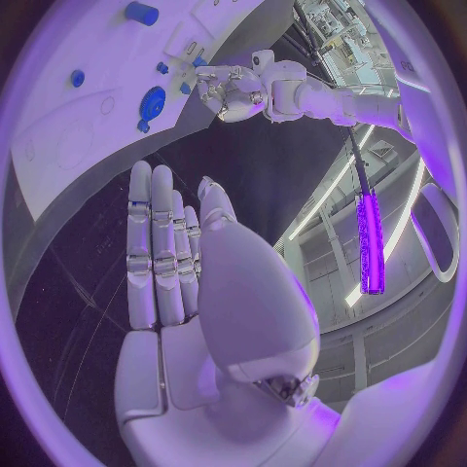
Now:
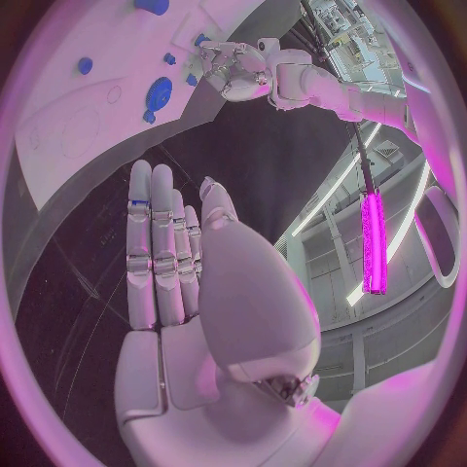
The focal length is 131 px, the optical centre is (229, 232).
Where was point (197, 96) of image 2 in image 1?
[191, 105]
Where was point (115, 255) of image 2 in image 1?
[112, 264]
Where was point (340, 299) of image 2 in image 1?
[338, 300]
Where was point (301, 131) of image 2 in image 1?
[295, 136]
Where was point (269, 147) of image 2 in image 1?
[264, 152]
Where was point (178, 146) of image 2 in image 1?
[174, 154]
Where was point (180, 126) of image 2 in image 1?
[175, 135]
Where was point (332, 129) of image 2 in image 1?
[326, 132]
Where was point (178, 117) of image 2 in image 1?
[172, 125]
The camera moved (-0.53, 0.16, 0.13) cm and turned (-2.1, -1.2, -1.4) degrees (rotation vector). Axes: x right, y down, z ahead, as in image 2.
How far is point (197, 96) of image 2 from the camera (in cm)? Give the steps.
Match in image 1: (191, 105)
Lens distortion: too large to triangulate
Estimated depth ≈ 32.4 cm
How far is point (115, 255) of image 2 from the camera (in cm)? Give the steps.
Match in image 1: (112, 264)
Lens distortion: too large to triangulate
Estimated depth ≈ 52.1 cm
